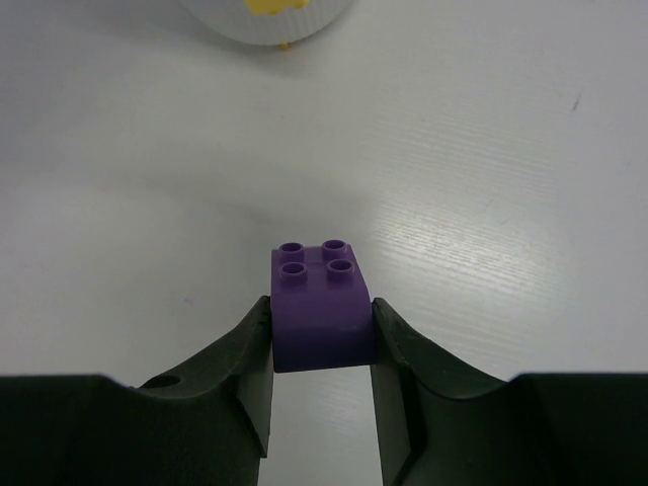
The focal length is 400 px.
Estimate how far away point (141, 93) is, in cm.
30.6
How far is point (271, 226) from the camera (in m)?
0.304
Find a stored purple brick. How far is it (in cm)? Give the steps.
Location: (322, 321)
Opposite edges: (272, 308), (370, 301)
Size in pixels = √((370 - 272)² + (308 - 301)²) = 98 px
Real size ≈ 3.2 cm
Distance = focal length · real size / size in pixels = 400 · 3.2 / 98 = 13.1 cm
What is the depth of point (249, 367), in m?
0.087
